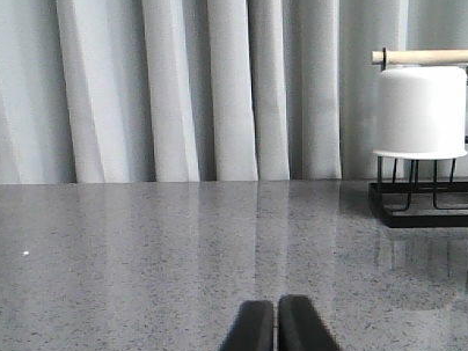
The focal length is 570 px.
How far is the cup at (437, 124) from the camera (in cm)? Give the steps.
Real size ≈ 8.9 cm
Edge pixels: (437, 66), (437, 159)
Apparent size = 159 − 66 = 93 px
Depth = focal length × real size ÷ apparent size = 570 × 8.9 ÷ 93 = 54.5 cm
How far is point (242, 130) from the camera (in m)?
0.771
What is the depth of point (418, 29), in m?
0.774
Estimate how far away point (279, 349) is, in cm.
10.2
